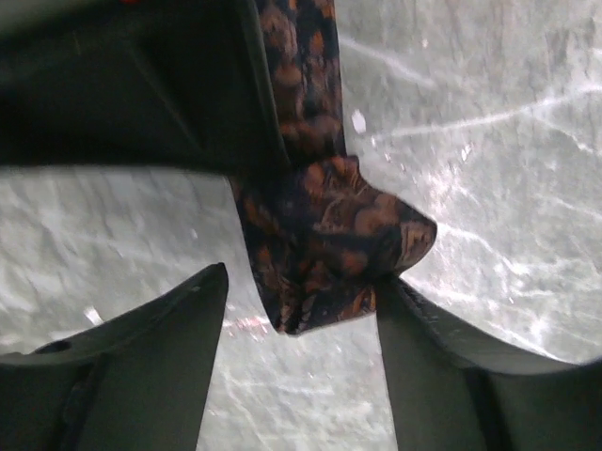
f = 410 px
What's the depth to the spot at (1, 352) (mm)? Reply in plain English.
It's 187 millimetres away.

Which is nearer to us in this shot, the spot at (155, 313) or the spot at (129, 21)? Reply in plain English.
Closer: the spot at (129, 21)

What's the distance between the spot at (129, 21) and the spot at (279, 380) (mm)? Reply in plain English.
Around 167 millimetres.

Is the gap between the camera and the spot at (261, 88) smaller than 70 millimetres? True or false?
false

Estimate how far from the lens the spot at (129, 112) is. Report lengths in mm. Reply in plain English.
I'd estimate 98 millimetres.

